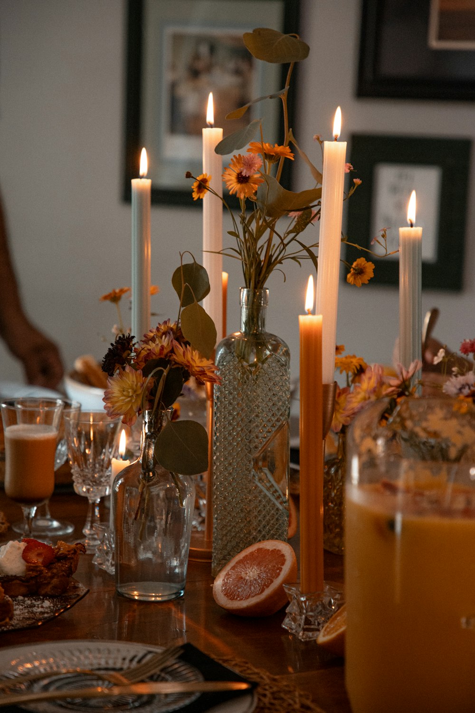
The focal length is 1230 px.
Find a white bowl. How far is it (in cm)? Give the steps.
Pixel: (84, 394)
Endpoints: (64, 381), (103, 406)
Size in pixels = sqrt((103 - 64)**2 + (406 - 381)**2) = 46 px
Real size ~ 6.7 cm
Distance = focal length * real size / size in pixels = 1230 * 6.7 / 46 = 179.2 cm
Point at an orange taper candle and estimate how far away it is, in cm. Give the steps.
Pixel: (311, 450)
Endpoints: (309, 277), (311, 590)
Size in pixels = sqrt((311 - 309)**2 + (590 - 277)**2) = 313 px
Real size ~ 25.6 cm
Distance = focal length * real size / size in pixels = 1230 * 25.6 / 313 = 100.6 cm
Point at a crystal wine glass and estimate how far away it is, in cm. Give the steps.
Pixel: (91, 462)
Endpoints: (91, 410), (91, 550)
Size in pixels = 550 - 410 = 140 px
Real size ~ 14.3 cm
Distance = focal length * real size / size in pixels = 1230 * 14.3 / 140 = 125.6 cm
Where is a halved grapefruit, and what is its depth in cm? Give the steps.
Pixel: (256, 579)
Endpoints: (223, 607), (292, 549)
Size in pixels = sqrt((292 - 223)**2 + (607 - 549)**2) = 90 px
Real size ~ 7.8 cm
Distance = focal length * real size / size in pixels = 1230 * 7.8 / 90 = 106.6 cm
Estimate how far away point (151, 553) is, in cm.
106.1
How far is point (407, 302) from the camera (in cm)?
109.0
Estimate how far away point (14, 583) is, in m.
1.038
